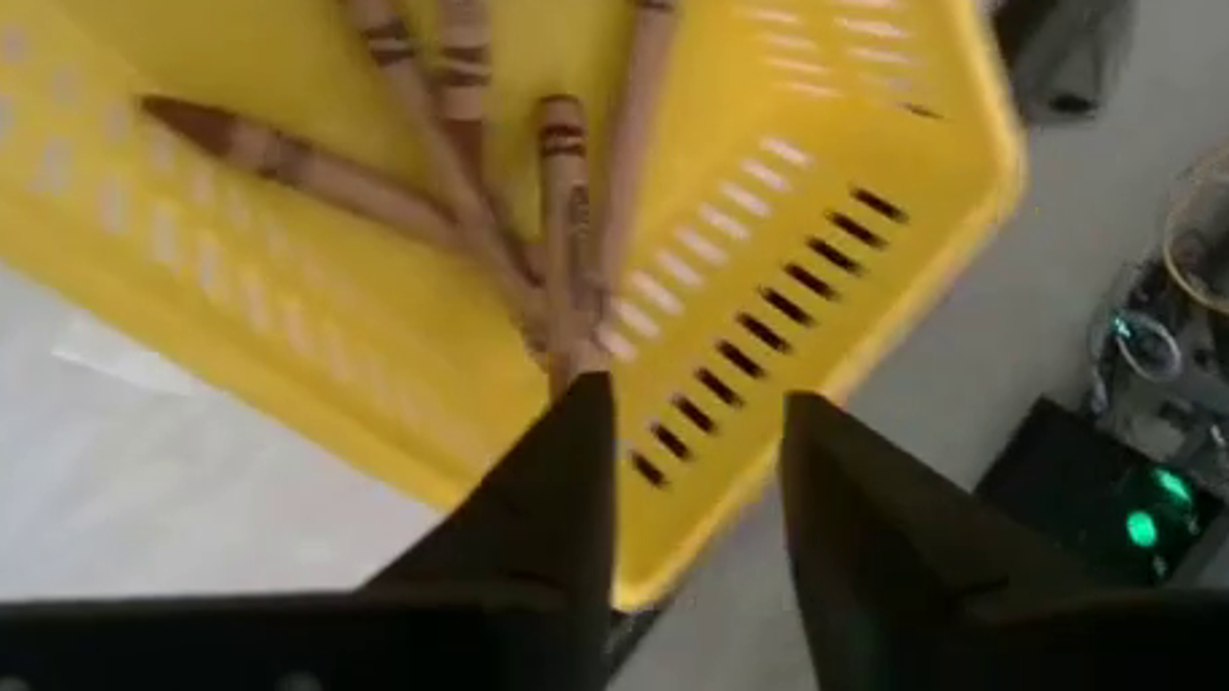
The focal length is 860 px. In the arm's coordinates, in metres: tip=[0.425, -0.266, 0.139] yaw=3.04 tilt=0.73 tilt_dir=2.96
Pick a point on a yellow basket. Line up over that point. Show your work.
Yellow basket: at (73, 114)
Spot straight below the gripper: (386, 246)
Gap right in the image ≈ -0.049 m
Gap up in the image ≈ 0.035 m
Image right, in the arm's axes = (cos(yaw), sin(yaw)) = (cos(3.04), sin(3.04)) = (-0.995, 0.101)
Image up, in the arm's axes = (-sin(yaw), cos(yaw)) = (-0.101, -0.995)
Move = gap right × image right + gap up × image up = -0.049 × (-0.995, 0.101) + 0.035 × (-0.101, -0.995) = (0.045, -0.040) m
New position = tip + move = (0.425, -0.266) + (0.045, -0.040) = (0.470, -0.306) m
Distance to move = √(0.045² + (-0.040)²) = 0.060 m
Lined up to begin with (within 0.02 m)? 0.060 ≥ 0.02, so no
